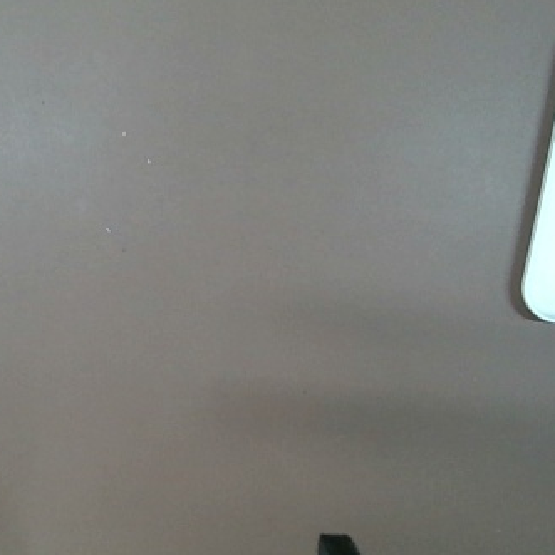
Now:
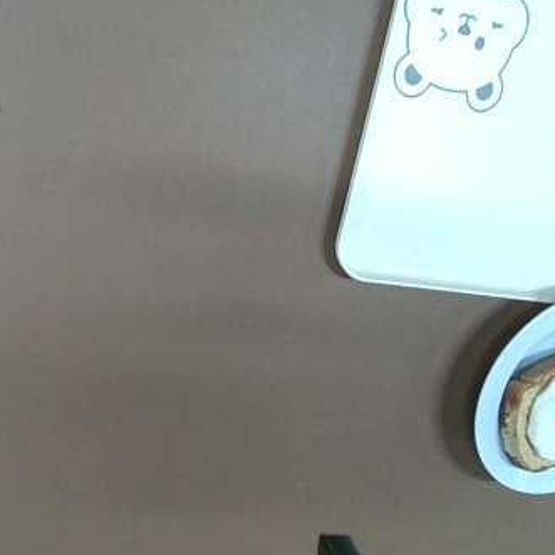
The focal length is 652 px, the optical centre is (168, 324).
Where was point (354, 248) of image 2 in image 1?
[541, 292]
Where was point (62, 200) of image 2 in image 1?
[270, 253]
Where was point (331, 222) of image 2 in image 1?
[515, 266]
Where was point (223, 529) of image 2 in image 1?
out of view
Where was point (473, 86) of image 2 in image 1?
out of view
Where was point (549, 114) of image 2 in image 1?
out of view
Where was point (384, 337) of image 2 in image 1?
out of view
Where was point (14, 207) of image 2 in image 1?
[230, 260]
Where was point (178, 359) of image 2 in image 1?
[372, 395]
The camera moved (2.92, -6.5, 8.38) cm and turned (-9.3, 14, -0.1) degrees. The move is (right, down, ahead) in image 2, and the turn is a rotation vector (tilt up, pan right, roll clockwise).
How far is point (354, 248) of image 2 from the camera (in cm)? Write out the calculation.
Same point in image 1: (541, 292)
Lens distortion: small
Corrected for the turn = (541, 292) rotated by (9.3, -14, 0.1) degrees = (357, 193)
Parallax in y = 193 − 248 = -55 px
Pixels from centre = 193 − 324 = -131 px
Depth = (focal length × move down − pixels from centre × move ahead) ÷ parallax = (652 × (-6.5) − (-131) × 8.38) ÷ (-55) = (-4238 − (-1097.78)) ÷ (-55) = -3140.22 ÷ (-55) = 57.1 cm
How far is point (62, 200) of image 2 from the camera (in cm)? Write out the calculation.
Same point in image 1: (270, 253)
Lens distortion: small
Corrected for the turn = (270, 253) rotated by (9.3, -14, 0.1) degrees = (110, 144)
Parallax in y = 144 − 200 = -56 px
Pixels from centre = 144 − 324 = -180 px
Depth = (focal length × move down − pixels from centre × move ahead) ÷ parallax = (652 × (-6.5) − (-180) × 8.38) ÷ (-56) = (-4238 − (-1508.4)) ÷ (-56) = -2729.6 ÷ (-56) = 48.7 cm
